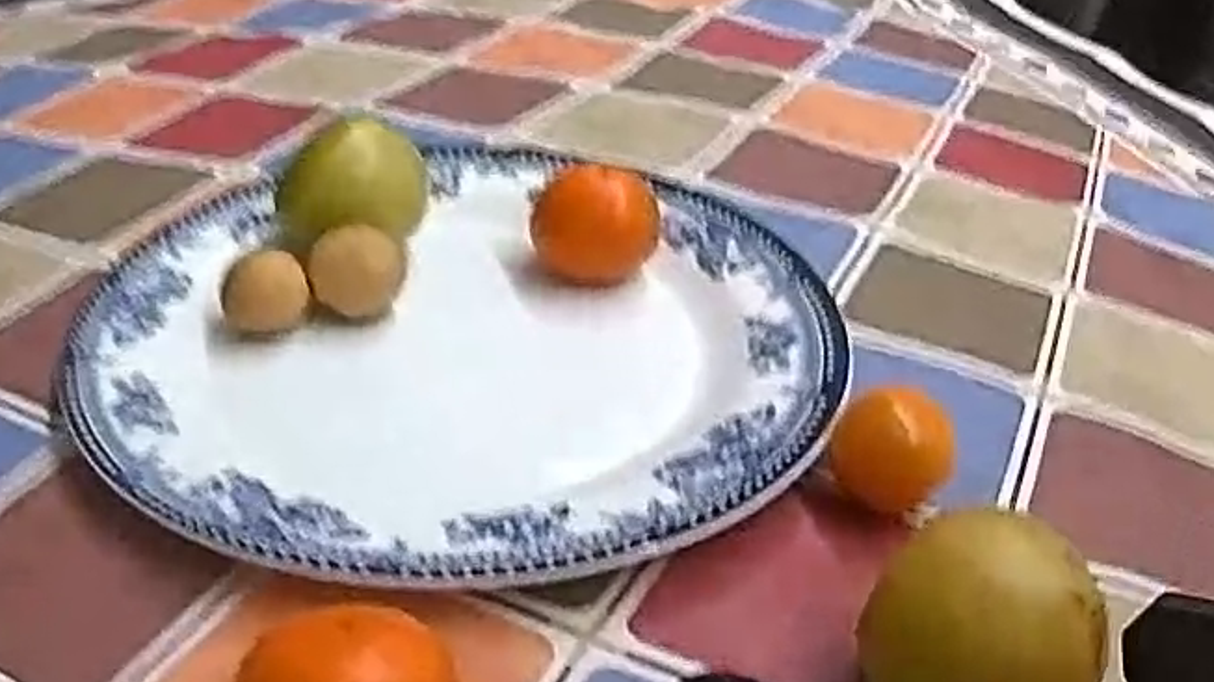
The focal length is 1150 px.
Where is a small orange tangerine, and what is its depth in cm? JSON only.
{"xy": [595, 222], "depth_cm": 33.6}
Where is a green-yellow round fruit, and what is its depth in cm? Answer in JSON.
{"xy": [354, 184], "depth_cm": 33.4}
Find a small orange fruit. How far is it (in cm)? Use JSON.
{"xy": [887, 450], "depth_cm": 25.9}
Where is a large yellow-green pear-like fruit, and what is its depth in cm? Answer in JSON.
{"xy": [980, 630], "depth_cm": 19.1}
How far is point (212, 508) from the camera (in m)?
0.258
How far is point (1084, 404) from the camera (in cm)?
31.0
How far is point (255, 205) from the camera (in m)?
0.380
